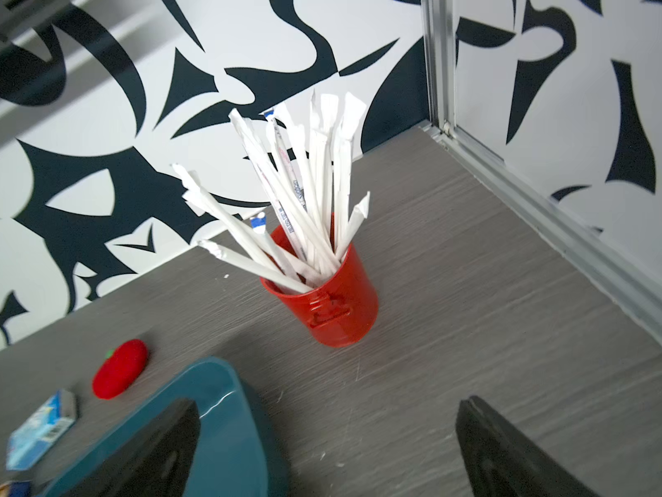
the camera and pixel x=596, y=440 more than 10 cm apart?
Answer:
Yes.
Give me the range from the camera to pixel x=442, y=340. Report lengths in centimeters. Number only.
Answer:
27.9
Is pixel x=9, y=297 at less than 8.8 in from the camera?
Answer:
No.
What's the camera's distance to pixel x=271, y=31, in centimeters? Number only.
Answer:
39.6
